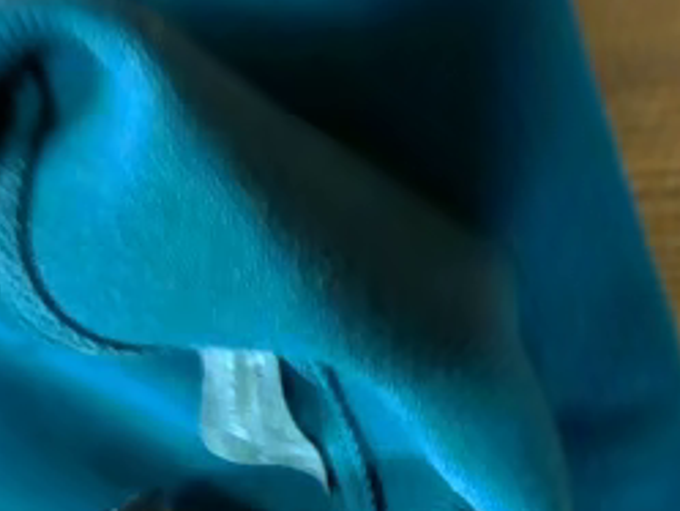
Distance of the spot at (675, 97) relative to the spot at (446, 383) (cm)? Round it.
7 centimetres
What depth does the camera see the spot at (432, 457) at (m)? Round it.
0.12 metres
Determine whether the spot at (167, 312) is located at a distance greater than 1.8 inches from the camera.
yes
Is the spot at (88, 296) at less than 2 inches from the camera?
no
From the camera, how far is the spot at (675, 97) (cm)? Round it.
14 centimetres
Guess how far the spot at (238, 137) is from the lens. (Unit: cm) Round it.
11 centimetres
